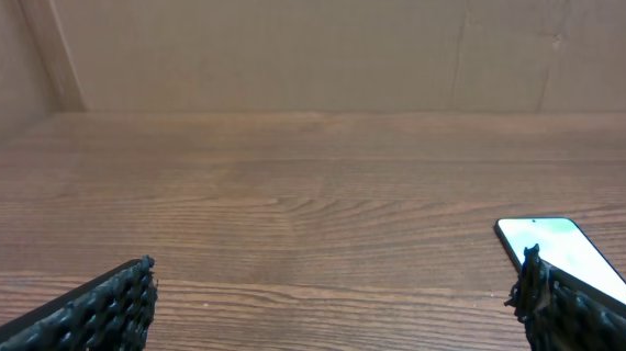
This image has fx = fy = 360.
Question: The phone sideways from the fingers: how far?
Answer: Right 22cm

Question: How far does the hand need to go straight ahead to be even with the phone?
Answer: 17cm

